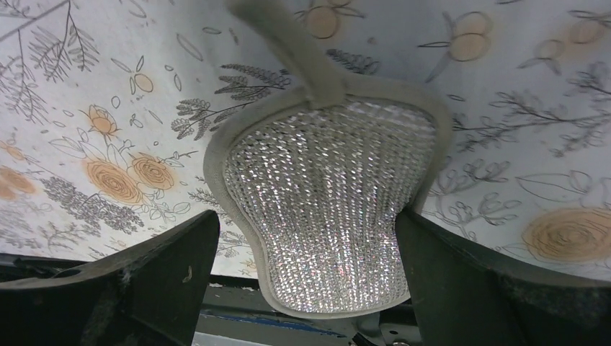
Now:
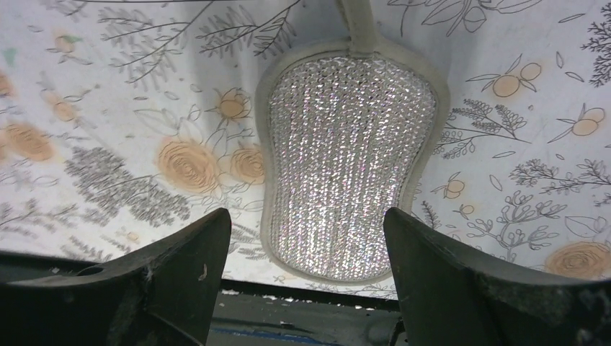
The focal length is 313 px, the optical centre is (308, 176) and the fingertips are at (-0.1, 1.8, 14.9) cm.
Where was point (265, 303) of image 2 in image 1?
[248, 294]
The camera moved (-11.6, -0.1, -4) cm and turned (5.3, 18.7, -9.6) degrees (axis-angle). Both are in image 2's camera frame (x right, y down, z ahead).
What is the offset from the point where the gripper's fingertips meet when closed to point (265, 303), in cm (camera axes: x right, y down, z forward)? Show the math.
Match in image 1: (248, 294)
Lens distortion: small
With the camera's turn undone = (248, 294) rotated by (-5.3, -18.7, 9.6) degrees = (99, 325)
Parallax in x = 99 - 265 = -166 px
Pixels from centre = 99 - 308 = -209 px
Depth = (focal length * move right - pixels from centre * move ahead) / parallax = (313 * (-11.6) - (-209) * (-4)) / (-166) = (-3630.8 - 836) / (-166) = -4466.8 / (-166) = 26.9 cm
Right of the camera = (x - centre x) * depth / focal length = (265 - 308) * 26.9 / 313 = -3.7 cm
Down from the camera = (y - centre y) * depth / focal length = (303 - 176) * 26.9 / 313 = 10.9 cm
Offset = (right, down, depth) - fingertips = (-3.7, 10.9, 26.9) - (-0.1, 1.8, 14.9) = (-3.6, 9.1, 12.0) cm
Is that point where the fingertips would close? no
